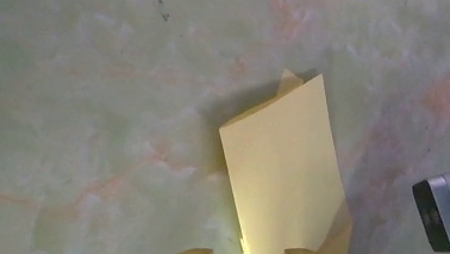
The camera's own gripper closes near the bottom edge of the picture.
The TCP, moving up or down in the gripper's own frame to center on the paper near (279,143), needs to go 8 cm down.
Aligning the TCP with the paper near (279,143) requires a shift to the right.
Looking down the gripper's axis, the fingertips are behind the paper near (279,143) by 15 cm.
